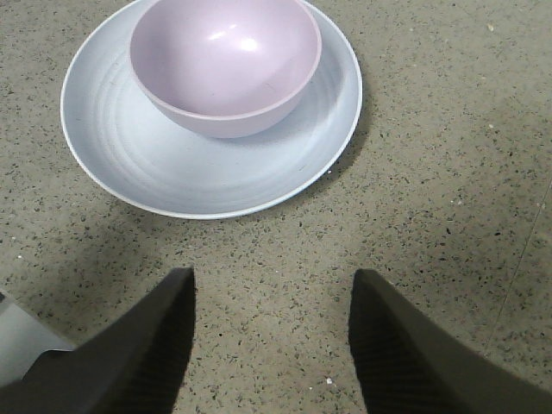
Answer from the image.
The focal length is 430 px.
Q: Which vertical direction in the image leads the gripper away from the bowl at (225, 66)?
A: down
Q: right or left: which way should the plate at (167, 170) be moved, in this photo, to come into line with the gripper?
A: right
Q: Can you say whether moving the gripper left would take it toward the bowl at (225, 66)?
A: yes
